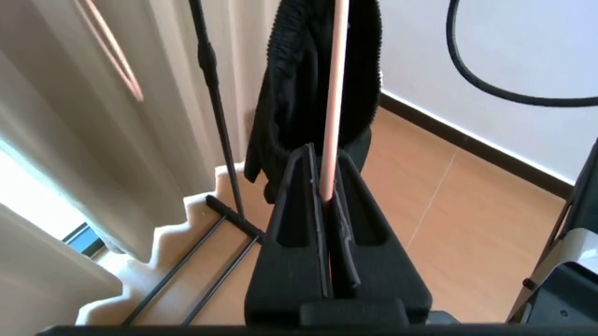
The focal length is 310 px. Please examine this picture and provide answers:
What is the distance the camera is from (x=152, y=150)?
90.4 cm

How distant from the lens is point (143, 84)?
0.753 meters

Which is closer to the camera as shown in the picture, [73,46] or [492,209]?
[73,46]

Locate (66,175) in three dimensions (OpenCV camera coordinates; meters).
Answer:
(-0.505, 0.018, 0.661)

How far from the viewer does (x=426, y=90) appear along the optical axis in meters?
1.437

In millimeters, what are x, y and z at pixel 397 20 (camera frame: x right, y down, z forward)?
(440, -648, 1326)

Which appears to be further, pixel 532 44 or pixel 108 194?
pixel 532 44

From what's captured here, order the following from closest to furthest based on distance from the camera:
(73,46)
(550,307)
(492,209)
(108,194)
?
(550,307)
(73,46)
(108,194)
(492,209)

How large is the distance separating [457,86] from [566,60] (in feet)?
1.216

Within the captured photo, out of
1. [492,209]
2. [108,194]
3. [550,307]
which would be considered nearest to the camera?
[550,307]

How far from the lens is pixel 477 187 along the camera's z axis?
140.5 centimetres

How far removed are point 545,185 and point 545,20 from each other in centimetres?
74.4

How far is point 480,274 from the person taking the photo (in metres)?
1.153

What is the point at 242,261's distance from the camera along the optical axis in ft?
3.773

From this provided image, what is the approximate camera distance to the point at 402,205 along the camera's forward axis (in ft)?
4.420

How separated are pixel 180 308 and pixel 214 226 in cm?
31.2

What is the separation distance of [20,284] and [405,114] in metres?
1.621

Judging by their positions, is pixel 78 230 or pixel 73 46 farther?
pixel 78 230

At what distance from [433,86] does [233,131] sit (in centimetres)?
93.7

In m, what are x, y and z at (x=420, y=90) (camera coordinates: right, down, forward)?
(0.591, -0.374, 1.458)

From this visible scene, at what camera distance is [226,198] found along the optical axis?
131.3 cm

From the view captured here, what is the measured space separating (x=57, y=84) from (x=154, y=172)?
0.391 meters

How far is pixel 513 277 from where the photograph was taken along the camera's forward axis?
1.150 meters
